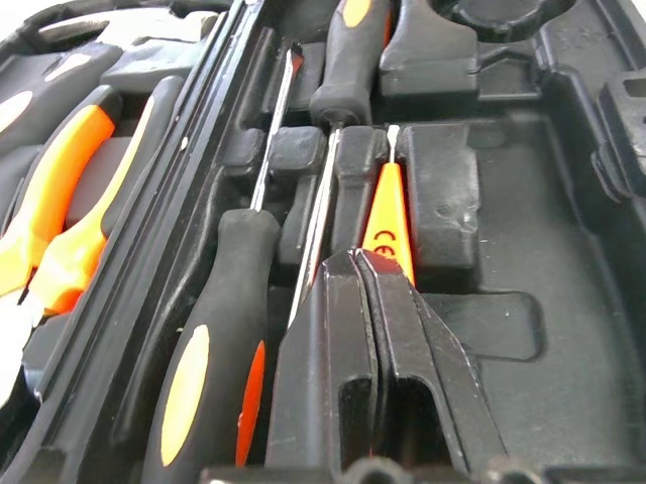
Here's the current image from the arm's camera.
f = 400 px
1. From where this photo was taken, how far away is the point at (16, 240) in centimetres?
12.9 cm.
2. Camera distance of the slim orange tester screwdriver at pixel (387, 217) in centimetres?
11.3 cm.
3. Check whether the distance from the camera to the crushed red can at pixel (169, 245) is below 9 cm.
I can't tell, because I don't see any crushed red can.
